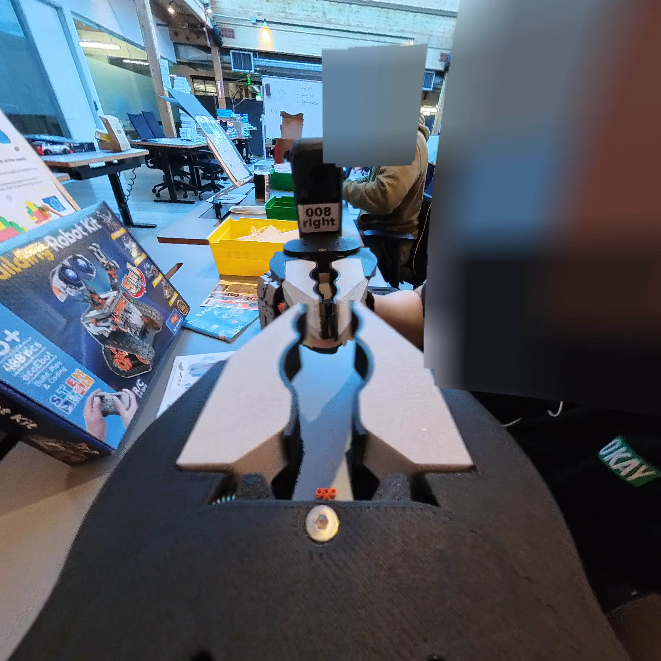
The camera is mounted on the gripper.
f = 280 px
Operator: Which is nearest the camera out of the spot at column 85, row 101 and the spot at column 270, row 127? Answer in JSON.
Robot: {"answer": "spot at column 270, row 127"}
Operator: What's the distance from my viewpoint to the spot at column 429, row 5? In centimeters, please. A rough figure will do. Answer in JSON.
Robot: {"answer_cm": 462}
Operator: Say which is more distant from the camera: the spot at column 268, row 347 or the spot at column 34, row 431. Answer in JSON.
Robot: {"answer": "spot at column 34, row 431"}
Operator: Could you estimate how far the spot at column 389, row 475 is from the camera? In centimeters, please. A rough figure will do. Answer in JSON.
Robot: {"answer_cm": 6}
